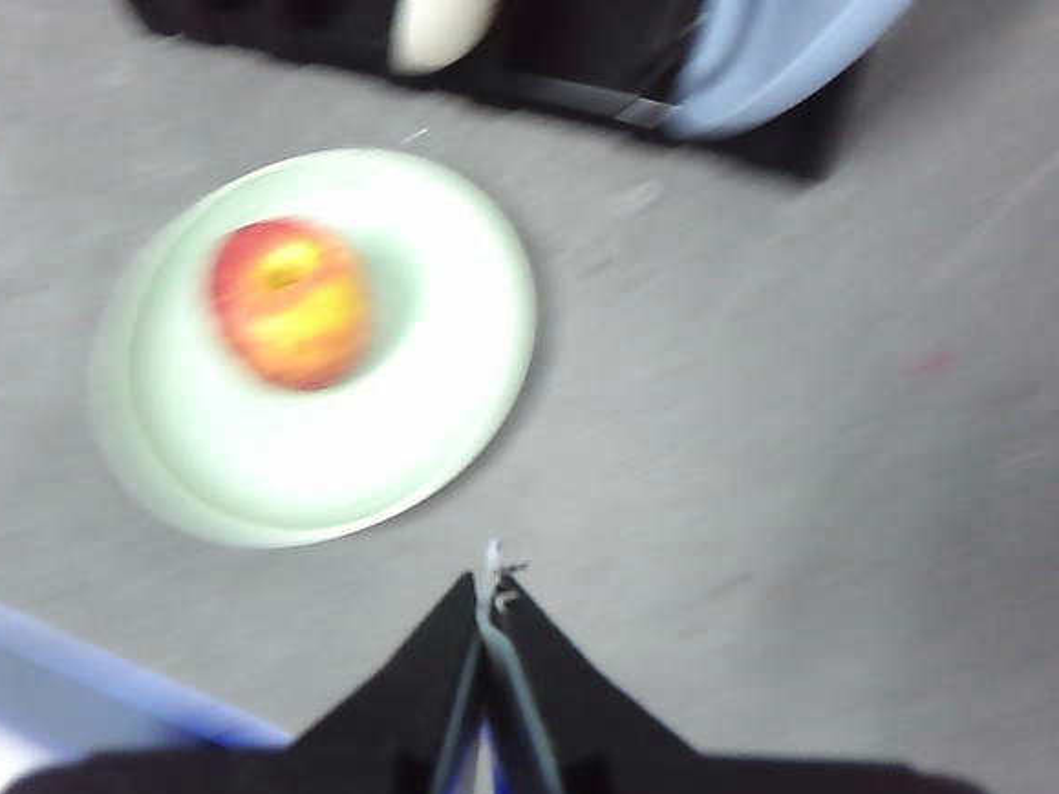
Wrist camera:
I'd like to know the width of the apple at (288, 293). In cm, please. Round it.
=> 6 cm.
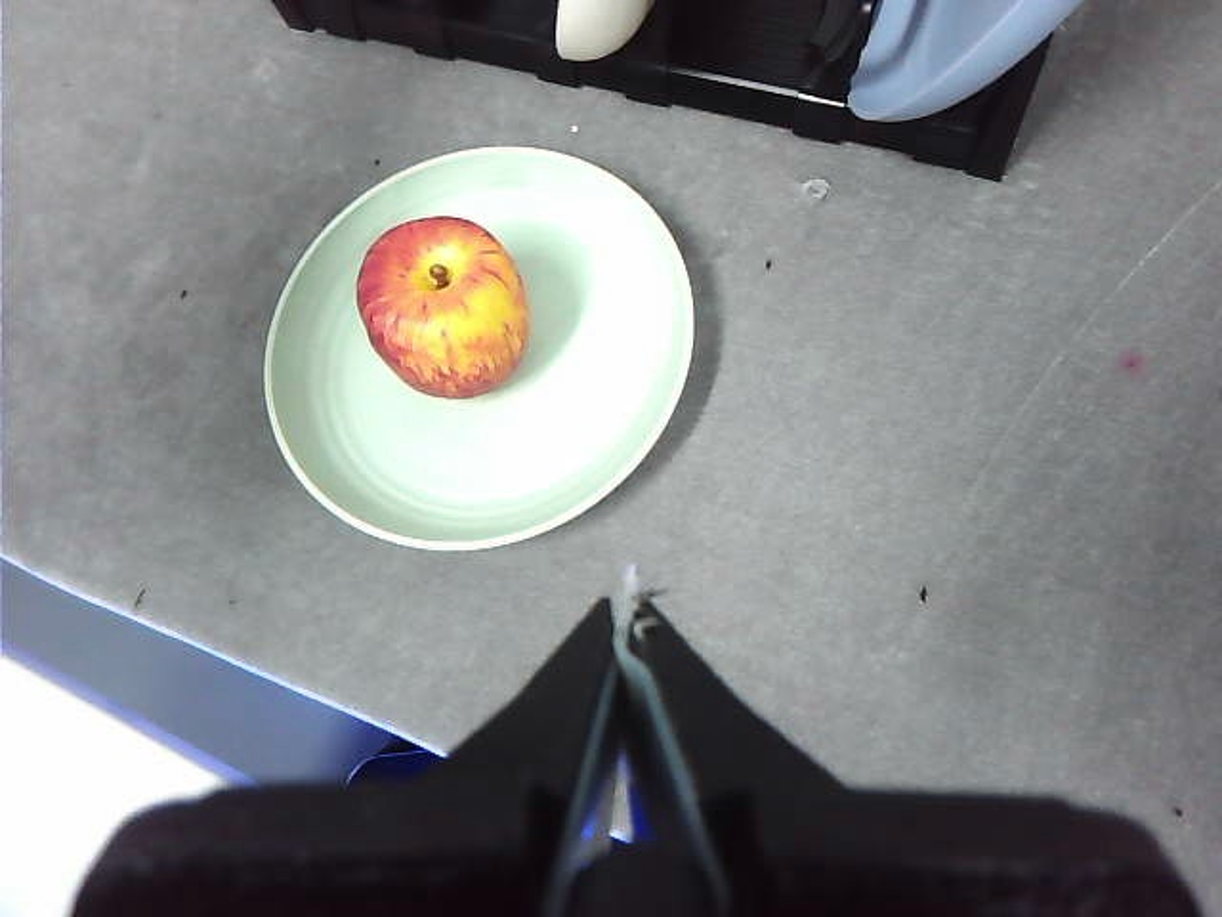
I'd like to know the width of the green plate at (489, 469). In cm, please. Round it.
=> 20 cm.
